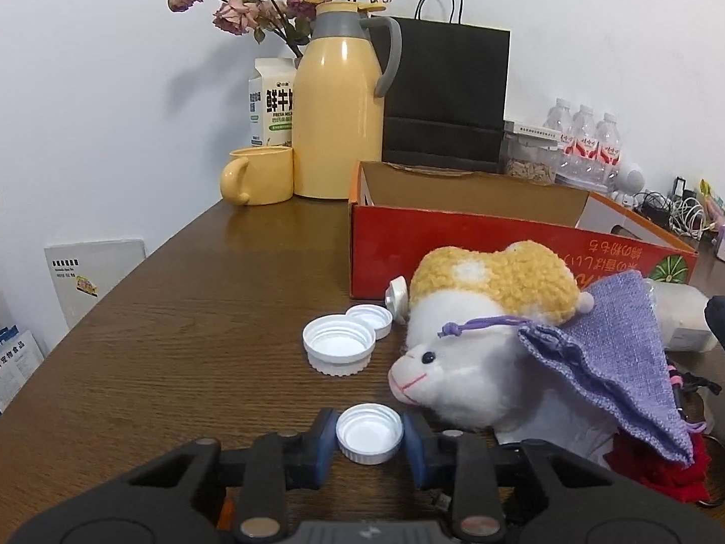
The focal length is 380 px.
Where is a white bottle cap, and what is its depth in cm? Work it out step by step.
Position in the image: (368, 431)
Edges: (369, 403), (369, 465)
Size in pixels = 465 − 403 = 62 px
Physical size ≈ 2.7 cm
Depth = focal length × physical size / size in pixels = 380 × 2.7 / 62 = 16.5 cm
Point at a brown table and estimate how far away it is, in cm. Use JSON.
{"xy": [183, 352], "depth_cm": 21.6}
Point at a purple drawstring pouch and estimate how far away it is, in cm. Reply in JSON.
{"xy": [620, 352], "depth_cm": 17.6}
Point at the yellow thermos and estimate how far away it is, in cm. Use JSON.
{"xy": [339, 114], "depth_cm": 46.1}
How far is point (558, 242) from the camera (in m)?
0.247
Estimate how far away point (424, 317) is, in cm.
18.3
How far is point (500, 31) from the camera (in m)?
0.481
